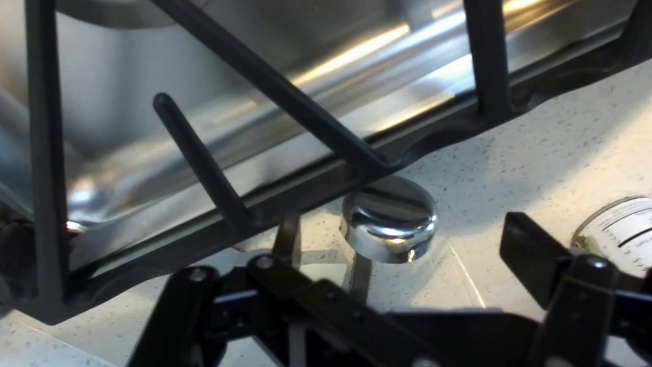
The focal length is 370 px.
Prompt: Does the camera see the silver measuring cup at column 389, row 219 from a shorter distance than the speckled countertop at column 519, row 168? Write 1 for yes and 0 for no.
Response: 1

Prompt: Does the camera see the point at column 115, row 159 from a shorter distance than the point at column 525, row 98? Write 1 for yes and 0 for no.
Response: 0

Prompt: Does the camera see the point at column 609, row 271 from a shorter distance than the point at column 216, row 219? Write 1 for yes and 0 for no.
Response: 1

Prompt: Does the camera see the point at column 573, row 30 from a shorter distance than the point at column 127, row 293? Write 1 for yes and 0 for no.
Response: 1

Prompt: What depth would a depth sensor at the camera report for the point at column 458, row 326? Answer in mm.
Response: 91 mm

